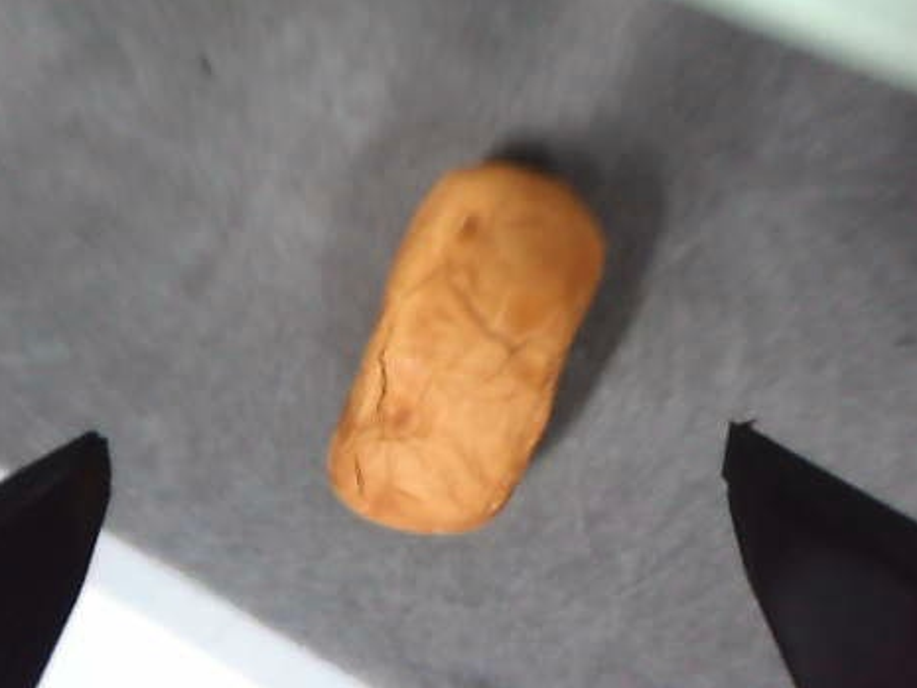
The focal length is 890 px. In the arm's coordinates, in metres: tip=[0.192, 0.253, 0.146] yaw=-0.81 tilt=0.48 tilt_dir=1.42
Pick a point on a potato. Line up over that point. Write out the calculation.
Potato: pixel (470, 345)
Spot straight below the gripper: (522, 383)
Error right in the picture ≈ -0.012 m
Error up in the picture ≈ 0.008 m
Picture right, in the arm's axes = (cos(yaw), sin(yaw)) = (cos(-0.81), sin(-0.81)) = (0.689, -0.724)
Picture up, in the arm's axes = (-sin(yaw), cos(yaw)) = (0.724, 0.689)
Move = error right * picture right + error up * picture up = -0.012 * (0.689, -0.724) + 0.008 * (0.724, 0.689) = (-0.002, 0.014) m
Target = tip + move = (0.192, 0.253) + (-0.002, 0.014) = (0.190, 0.267) m
Distance to move = sqrt((-0.002)^2 + 0.014^2) = 0.014 m
Lined up already (within 0.02 m)? 0.014 < 0.02, so yes
